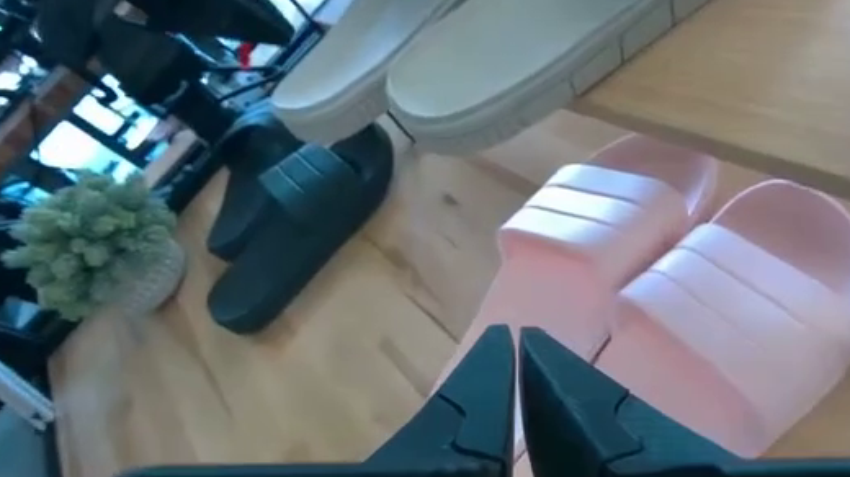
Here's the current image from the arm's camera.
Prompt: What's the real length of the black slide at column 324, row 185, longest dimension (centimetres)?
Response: around 23.1 centimetres

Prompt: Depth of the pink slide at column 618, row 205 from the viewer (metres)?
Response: around 0.300 metres

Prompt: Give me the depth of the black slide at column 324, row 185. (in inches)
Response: around 18.3 inches

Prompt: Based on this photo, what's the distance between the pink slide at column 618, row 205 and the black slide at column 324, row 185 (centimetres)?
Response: around 27.2 centimetres

